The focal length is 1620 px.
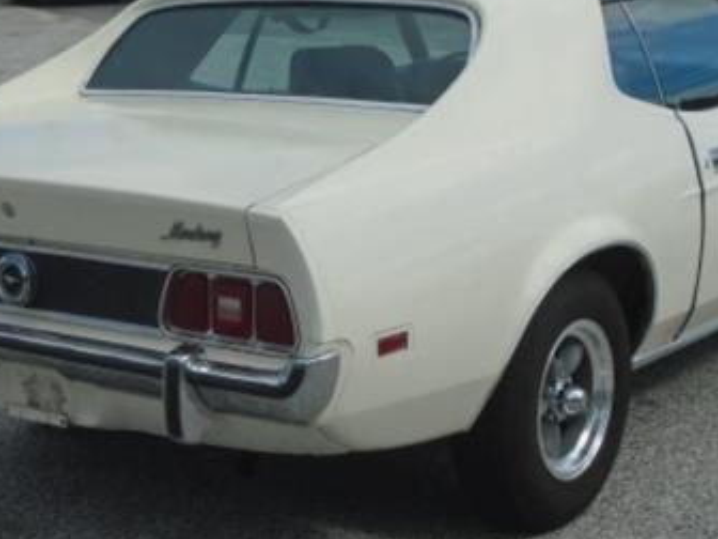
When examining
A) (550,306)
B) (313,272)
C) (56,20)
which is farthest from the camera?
(56,20)

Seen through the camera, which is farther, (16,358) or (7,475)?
(7,475)

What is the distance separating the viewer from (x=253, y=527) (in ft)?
14.6

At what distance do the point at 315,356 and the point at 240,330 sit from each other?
0.71 ft

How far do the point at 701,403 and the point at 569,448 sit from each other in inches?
45.6

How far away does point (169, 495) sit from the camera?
470cm

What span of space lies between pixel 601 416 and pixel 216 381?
52.1 inches

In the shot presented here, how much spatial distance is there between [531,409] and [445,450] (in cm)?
101

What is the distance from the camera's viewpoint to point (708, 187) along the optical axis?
191 inches

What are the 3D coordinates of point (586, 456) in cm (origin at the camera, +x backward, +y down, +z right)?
(-444, 51, 63)

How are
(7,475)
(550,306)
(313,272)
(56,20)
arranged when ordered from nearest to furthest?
1. (313,272)
2. (550,306)
3. (7,475)
4. (56,20)

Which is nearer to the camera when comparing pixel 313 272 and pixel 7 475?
pixel 313 272

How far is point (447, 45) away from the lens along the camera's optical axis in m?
4.58

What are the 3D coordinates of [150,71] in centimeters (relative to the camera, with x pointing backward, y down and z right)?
(-522, -64, -67)

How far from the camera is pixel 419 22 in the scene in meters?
4.72

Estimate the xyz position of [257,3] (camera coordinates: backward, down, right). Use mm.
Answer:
(-5092, -835, -319)

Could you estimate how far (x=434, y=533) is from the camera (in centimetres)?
438

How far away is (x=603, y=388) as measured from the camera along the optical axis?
4.47 metres

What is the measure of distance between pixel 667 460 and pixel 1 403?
6.67 feet

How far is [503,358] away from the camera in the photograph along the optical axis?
3978mm

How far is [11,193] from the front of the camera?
12.8 feet

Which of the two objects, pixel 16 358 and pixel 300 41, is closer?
pixel 16 358

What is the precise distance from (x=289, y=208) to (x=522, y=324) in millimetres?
779
